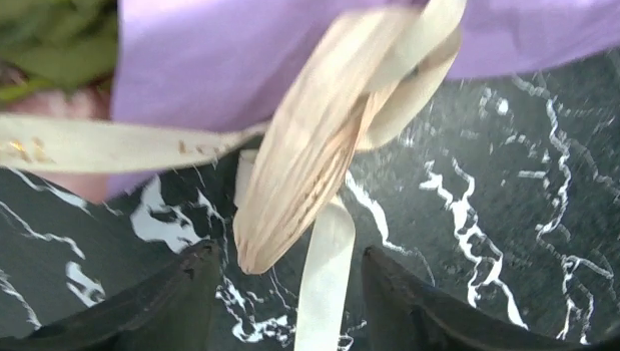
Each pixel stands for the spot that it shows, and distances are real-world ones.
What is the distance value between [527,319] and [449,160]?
0.393 feet

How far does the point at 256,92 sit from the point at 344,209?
3.63 inches

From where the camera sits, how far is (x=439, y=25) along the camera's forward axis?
0.561ft

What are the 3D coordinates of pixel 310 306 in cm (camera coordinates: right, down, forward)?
(0.0, 7.4, 24.3)

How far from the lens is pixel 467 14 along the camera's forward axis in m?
0.200

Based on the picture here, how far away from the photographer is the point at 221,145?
184 mm

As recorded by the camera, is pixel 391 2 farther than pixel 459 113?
No

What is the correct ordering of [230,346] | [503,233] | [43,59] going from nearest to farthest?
[43,59]
[230,346]
[503,233]

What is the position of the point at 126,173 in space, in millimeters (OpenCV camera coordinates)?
(-78, -1, 182)

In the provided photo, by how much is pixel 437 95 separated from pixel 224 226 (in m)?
0.134

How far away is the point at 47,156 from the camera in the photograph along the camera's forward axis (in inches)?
6.63

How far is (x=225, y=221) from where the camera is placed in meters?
0.227

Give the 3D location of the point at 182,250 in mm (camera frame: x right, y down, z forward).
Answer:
(-67, 40, 225)

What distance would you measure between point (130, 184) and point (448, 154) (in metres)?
0.167

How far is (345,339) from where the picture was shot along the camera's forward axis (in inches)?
9.90

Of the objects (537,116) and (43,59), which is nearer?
(43,59)

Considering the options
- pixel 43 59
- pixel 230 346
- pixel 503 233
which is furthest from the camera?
pixel 503 233

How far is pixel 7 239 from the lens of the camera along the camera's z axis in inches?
8.16

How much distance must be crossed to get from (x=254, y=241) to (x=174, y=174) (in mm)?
72

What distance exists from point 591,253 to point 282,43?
239 millimetres

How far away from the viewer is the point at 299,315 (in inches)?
9.56

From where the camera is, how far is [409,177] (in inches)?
9.57

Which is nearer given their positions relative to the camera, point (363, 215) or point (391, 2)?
point (391, 2)
